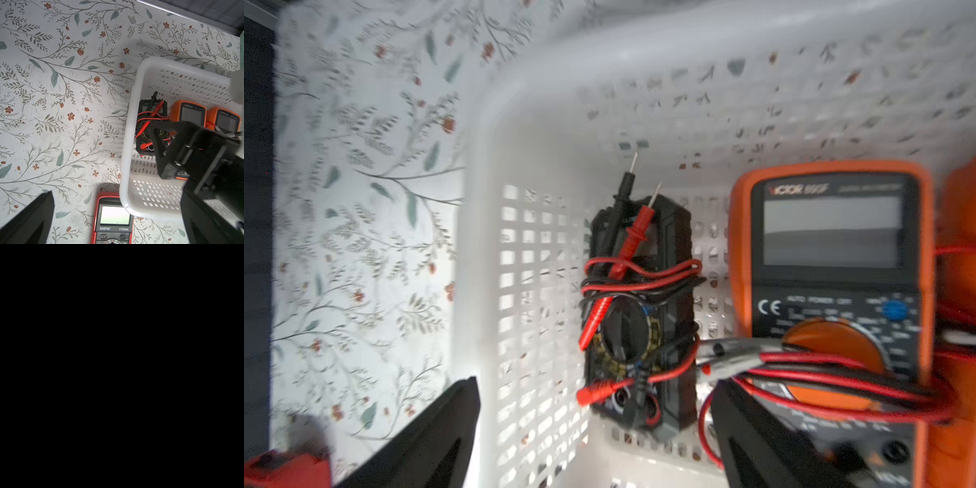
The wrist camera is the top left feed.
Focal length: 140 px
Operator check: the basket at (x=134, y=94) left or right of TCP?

I'm going with right.

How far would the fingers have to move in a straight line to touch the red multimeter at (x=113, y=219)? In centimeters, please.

Approximately 23.8cm.

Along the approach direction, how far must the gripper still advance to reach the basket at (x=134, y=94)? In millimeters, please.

I'd say 171mm.

